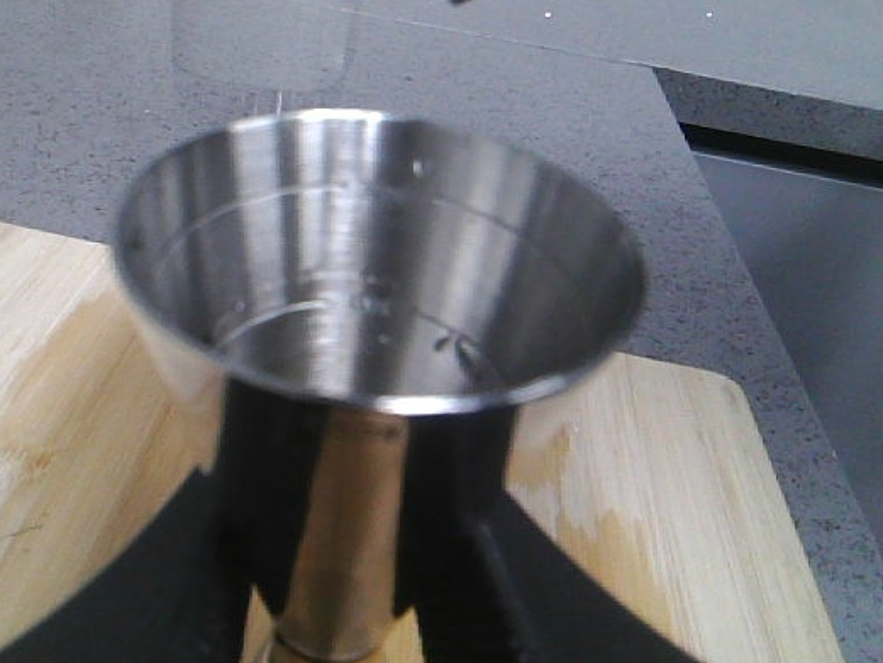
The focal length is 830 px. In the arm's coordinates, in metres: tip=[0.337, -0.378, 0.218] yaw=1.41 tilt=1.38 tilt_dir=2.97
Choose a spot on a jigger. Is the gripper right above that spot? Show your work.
Jigger: pixel (358, 285)
Going straight down, the gripper lands at: (338, 490)
Offset right in the picture ≈ -0.002 m
Offset up in the picture ≈ 0.000 m
Picture right, in the arm's axes = (cos(yaw), sin(yaw)) = (cos(1.41), sin(1.41)) = (0.160, 0.987)
Picture up, in the arm's axes = (-sin(yaw), cos(yaw)) = (-0.987, 0.160)
Move = offset right * picture right + offset up * picture up = -0.002 * (0.160, 0.987) + 0.000 * (-0.987, 0.160) = (0.000, -0.002) m
Goal = tip + move = (0.337, -0.378) + (0.000, -0.002) = (0.337, -0.380) m
Length of the move = sqrt(0.000^2 + (-0.002)^2) = 0.002 m
Lined up (within 0.02 m)? 0.002 < 0.02, so yes
